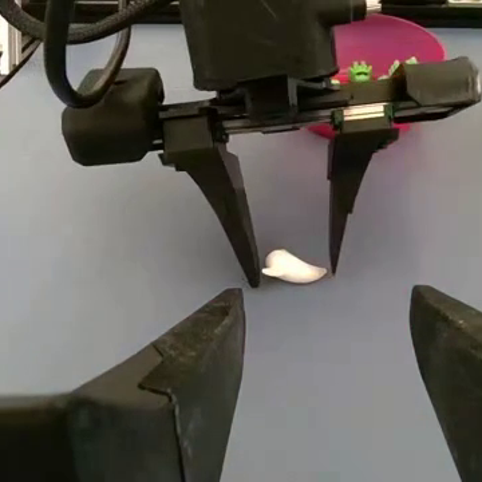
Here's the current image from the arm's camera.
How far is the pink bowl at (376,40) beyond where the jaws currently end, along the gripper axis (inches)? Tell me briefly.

11.0in forward.

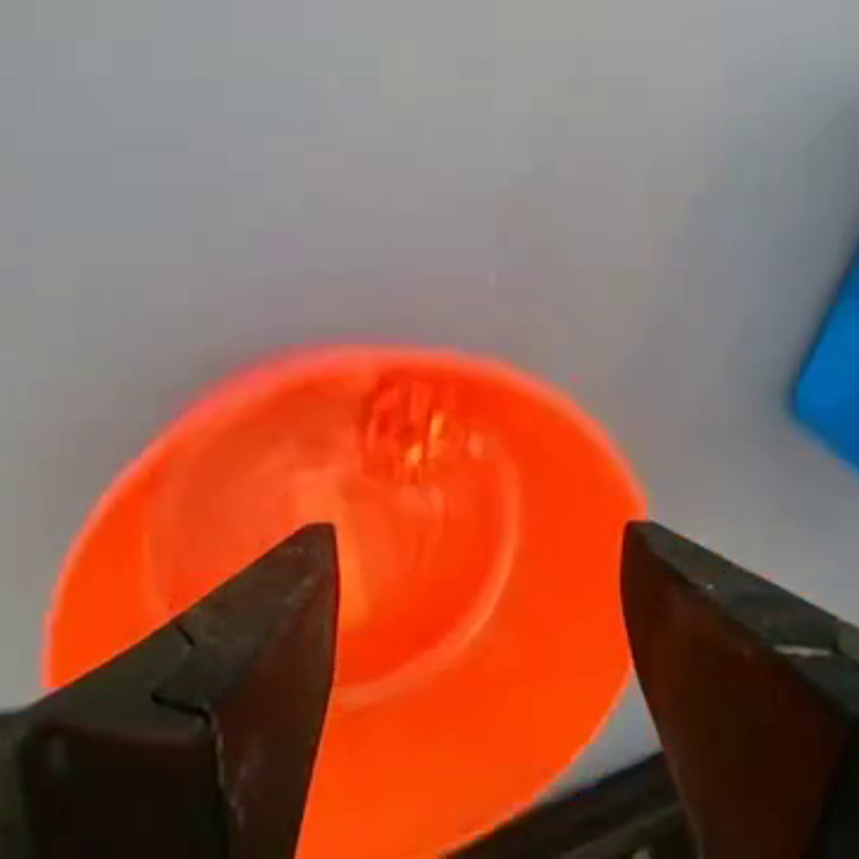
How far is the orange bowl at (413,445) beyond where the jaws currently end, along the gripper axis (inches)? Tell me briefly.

2.7in forward.

